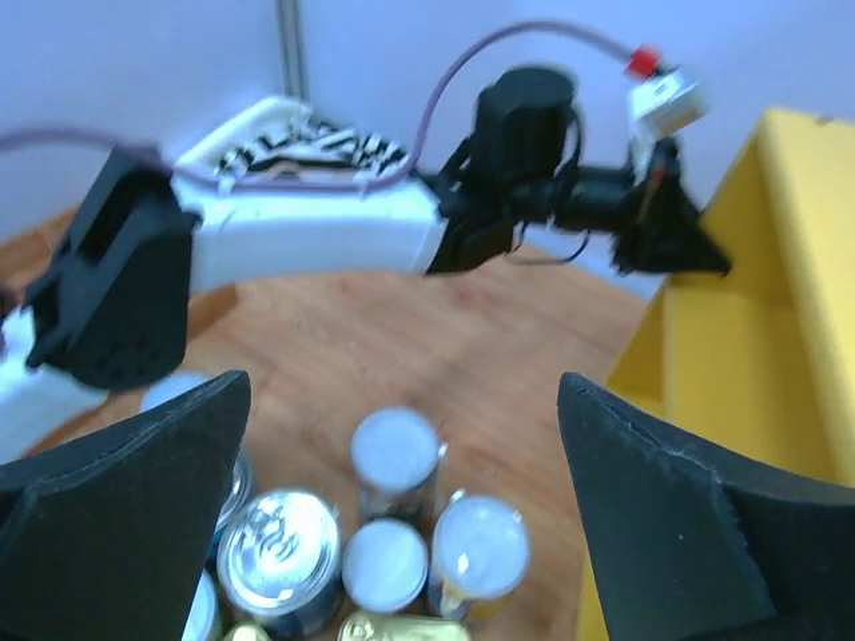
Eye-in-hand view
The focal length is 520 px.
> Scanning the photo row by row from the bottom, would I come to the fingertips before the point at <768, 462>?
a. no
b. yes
a.
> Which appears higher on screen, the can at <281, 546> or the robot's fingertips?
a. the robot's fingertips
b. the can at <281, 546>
a.
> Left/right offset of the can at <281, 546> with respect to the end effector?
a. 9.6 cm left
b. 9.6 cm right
a.
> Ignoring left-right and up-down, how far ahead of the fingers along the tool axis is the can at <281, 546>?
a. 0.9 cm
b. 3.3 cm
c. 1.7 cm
b.
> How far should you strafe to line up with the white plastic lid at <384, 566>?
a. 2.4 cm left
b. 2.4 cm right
a.
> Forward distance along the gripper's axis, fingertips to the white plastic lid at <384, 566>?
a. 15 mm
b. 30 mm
b.
